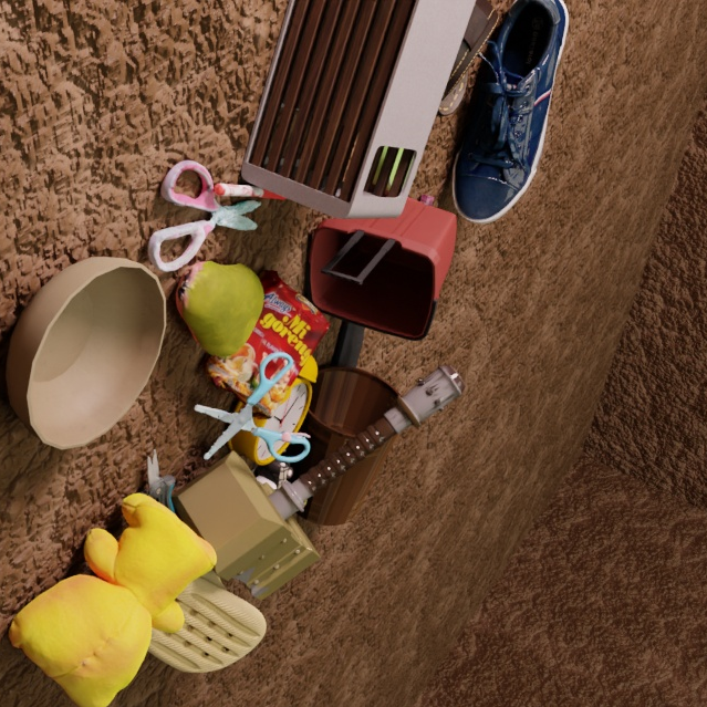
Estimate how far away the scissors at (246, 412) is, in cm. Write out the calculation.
Opposite edges: (205, 452), (309, 452)
Real size across the line of sight ≈ 10.3 cm
Size in the image = 309 - 205 = 104 px
Focal length ≈ 1020 px
Distance from the camera = focal length * real size / size in the image = 1020 * 10.3 / 104 = 101.0 cm
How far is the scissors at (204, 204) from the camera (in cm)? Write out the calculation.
Opposite edges: (178, 161), (178, 270)
Real size across the line of sight ≈ 9.6 cm
Size in the image = 270 - 161 = 109 px
Distance from the camera = focal length * real size / size in the image = 1020 * 9.6 / 109 = 89.8 cm
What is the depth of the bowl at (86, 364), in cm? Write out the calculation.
Opposite edges: (82, 260), (82, 446)
Real size across the line of sight ≈ 14.2 cm
Size in the image = 446 - 260 = 186 px
Distance from the camera = focal length * real size / size in the image = 1020 * 14.2 / 186 = 77.9 cm
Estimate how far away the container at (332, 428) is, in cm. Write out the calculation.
Opposite edges: (357, 367), (332, 525)
Real size across the line of sight ≈ 19.9 cm
Size in the image = sqrt((357 - 332)^2 + (525 - 367)^2) = 160 px
Distance from the camera = focal length * real size / size in the image = 1020 * 19.9 / 160 = 126.9 cm
